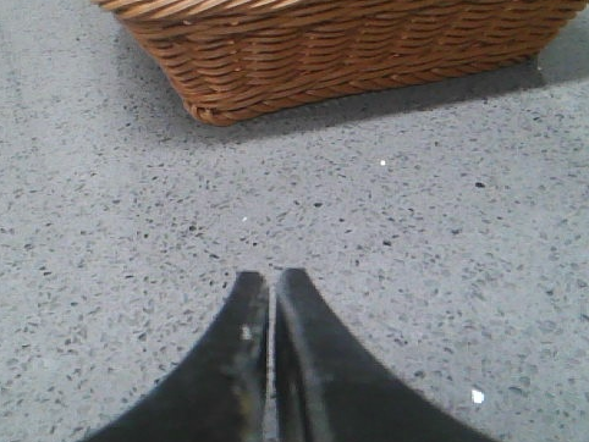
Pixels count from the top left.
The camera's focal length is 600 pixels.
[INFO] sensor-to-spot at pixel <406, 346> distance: 16.9cm
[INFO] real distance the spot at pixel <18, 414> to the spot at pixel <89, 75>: 19.8cm
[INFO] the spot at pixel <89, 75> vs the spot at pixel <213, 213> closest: the spot at pixel <213, 213>
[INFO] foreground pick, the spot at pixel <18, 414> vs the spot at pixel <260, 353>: the spot at pixel <260, 353>
